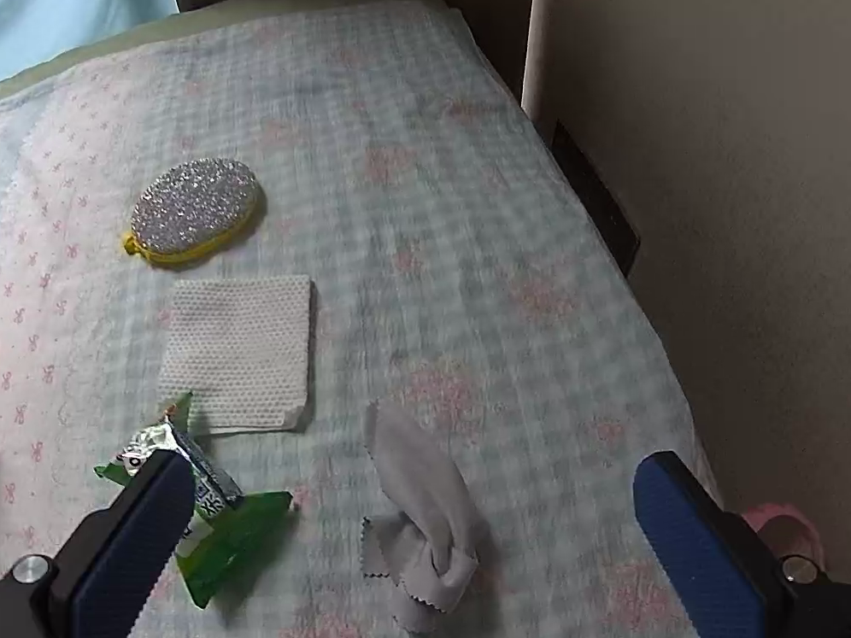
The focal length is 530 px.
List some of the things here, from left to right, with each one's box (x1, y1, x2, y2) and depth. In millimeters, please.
- green candy wrapper: [94, 393, 292, 608], 228 mm
- white cloth: [159, 276, 311, 433], 318 mm
- gray cloth: [361, 401, 481, 633], 222 mm
- pink plastic object: [742, 503, 826, 568], 310 mm

